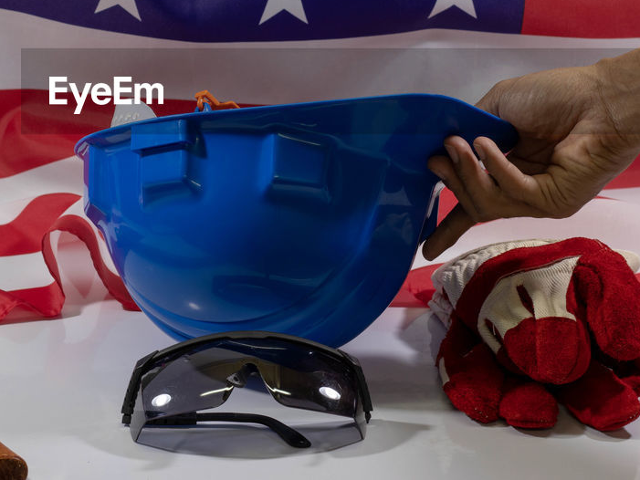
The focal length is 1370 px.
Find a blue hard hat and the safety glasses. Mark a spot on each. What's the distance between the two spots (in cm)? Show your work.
Blue hard hat: pixel (275, 210), depth ≈ 84.0 cm
Safety glasses: pixel (242, 367), depth ≈ 84.3 cm
Difference across the image ≈ 9.9 cm
Depth difference = 84.3 − 84.0 = 0.3 cm
Total distance = √(difference across the image² + depth difference²) = √(9.9² + 0.3²) = 9.9 cm
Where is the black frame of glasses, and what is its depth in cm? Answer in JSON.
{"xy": [241, 416], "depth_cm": 85.6}
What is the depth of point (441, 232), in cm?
94.2
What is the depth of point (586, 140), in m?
0.899
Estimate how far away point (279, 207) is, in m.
0.839
